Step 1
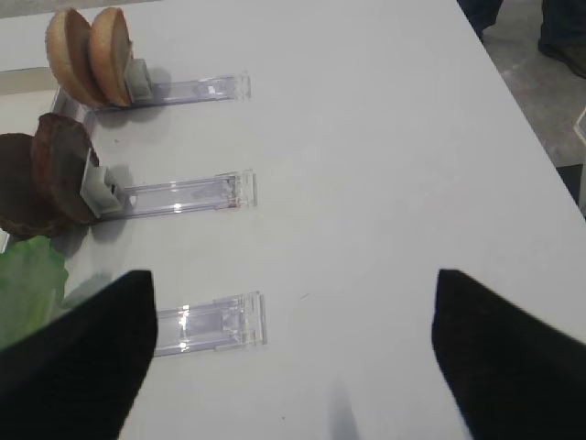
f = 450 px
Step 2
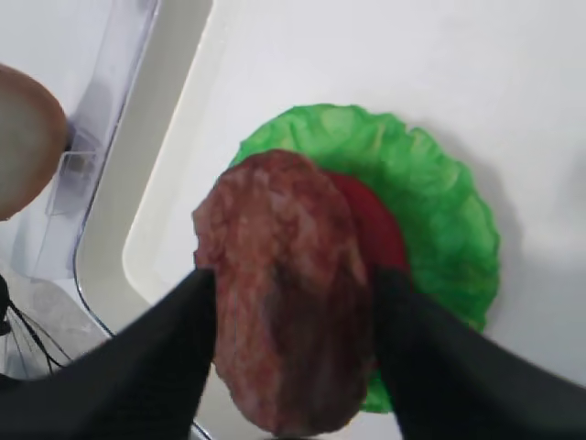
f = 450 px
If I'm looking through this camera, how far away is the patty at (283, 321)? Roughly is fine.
The distance between the camera and the patty at (283, 321) comes out to 11 cm.
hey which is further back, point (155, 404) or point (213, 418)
Comparing point (213, 418) and point (155, 404), the more distant object is point (213, 418).
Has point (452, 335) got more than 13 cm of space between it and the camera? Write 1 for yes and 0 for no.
0
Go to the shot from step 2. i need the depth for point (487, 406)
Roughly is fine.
Seen from the camera, point (487, 406) lies at a depth of 6 cm.
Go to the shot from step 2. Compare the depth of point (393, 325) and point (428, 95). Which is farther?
Of point (393, 325) and point (428, 95), the camera is farther from point (428, 95).
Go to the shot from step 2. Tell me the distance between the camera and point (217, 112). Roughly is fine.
The picture puts point (217, 112) at a depth of 22 cm.
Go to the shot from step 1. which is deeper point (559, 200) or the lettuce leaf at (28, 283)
Between point (559, 200) and the lettuce leaf at (28, 283), the greater distance from the camera belongs to point (559, 200).
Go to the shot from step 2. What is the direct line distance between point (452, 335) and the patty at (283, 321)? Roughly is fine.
The vector from point (452, 335) to the patty at (283, 321) has a length of 4 cm.
